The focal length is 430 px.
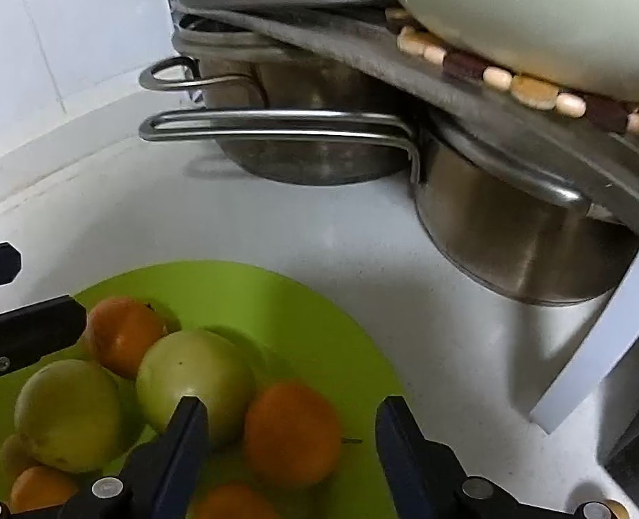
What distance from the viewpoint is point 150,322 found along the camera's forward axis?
0.180m

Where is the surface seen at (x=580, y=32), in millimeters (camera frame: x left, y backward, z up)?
(-73, -91, 64)

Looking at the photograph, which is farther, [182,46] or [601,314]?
[182,46]

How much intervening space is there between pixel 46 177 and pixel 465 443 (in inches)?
16.19

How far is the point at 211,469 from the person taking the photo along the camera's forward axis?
6.31 inches

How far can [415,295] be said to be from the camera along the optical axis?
23.0 centimetres

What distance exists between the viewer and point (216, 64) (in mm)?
243

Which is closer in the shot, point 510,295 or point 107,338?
point 107,338

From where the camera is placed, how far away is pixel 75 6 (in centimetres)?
28.6

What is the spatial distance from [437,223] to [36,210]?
0.324 metres

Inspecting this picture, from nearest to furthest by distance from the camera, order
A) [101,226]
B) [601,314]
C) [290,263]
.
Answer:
[601,314], [290,263], [101,226]

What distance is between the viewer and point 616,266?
189 mm

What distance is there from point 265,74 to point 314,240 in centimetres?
10.6

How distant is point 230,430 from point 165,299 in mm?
91

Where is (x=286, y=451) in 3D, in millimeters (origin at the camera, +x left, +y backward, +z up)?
(10, -133, -64)

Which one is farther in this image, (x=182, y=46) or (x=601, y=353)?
(x=182, y=46)

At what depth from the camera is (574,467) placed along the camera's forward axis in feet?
0.504

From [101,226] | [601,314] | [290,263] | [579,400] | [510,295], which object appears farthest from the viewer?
[101,226]

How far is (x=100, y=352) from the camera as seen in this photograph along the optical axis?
0.167 metres

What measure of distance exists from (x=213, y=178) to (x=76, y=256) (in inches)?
4.68

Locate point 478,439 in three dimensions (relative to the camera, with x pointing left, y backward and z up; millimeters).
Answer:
(-72, -170, -79)

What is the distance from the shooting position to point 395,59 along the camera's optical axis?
14.5 centimetres

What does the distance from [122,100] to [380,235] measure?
28.1 cm
